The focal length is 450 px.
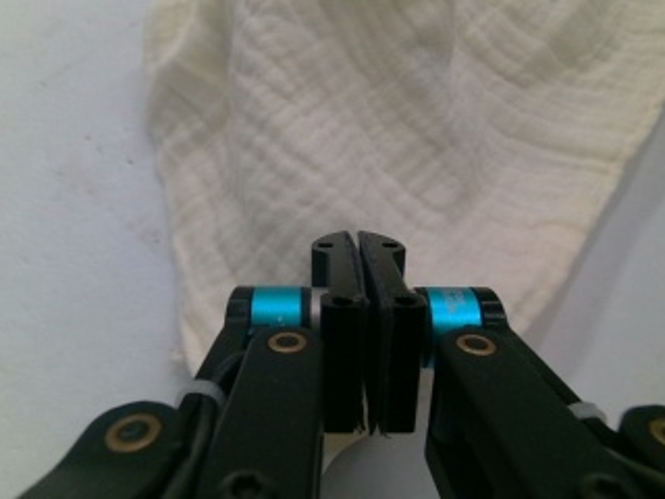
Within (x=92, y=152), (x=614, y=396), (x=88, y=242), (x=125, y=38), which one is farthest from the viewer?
(x=125, y=38)

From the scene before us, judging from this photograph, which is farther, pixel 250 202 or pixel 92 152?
pixel 92 152

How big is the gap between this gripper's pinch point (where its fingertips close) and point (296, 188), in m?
0.033

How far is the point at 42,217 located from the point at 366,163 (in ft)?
0.396

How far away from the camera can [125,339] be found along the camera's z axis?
13.7 cm

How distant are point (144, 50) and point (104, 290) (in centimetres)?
11.6

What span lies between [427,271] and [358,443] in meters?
0.051

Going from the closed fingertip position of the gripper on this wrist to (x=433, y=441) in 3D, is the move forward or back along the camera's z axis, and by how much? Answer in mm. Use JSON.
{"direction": "back", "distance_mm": 38}

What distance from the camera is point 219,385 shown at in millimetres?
67

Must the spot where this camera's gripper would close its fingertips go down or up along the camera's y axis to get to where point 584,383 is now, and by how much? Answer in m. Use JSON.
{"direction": "down", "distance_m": 0.030}

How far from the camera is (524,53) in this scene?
177 mm

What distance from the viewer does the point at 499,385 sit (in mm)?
63

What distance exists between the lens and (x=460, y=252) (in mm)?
134

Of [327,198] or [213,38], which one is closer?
[327,198]

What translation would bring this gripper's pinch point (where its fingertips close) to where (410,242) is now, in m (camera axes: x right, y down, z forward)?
(0.019, -0.010, 0.020)

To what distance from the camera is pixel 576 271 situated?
0.145 metres

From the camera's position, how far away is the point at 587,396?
0.421 feet

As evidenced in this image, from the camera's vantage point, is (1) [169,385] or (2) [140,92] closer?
(1) [169,385]

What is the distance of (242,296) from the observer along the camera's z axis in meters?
0.084

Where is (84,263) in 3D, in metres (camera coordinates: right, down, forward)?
(-0.086, 0.005, 0.151)

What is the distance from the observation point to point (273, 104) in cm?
14.8

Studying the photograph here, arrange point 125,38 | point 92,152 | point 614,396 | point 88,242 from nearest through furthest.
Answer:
point 614,396
point 88,242
point 92,152
point 125,38

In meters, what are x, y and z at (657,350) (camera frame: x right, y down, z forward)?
(0.094, 0.029, 0.135)

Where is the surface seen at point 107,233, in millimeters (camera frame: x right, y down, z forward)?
(-81, -6, 158)

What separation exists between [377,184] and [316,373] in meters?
0.088

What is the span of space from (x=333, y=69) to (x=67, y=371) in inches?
5.21

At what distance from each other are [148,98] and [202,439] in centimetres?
16.3
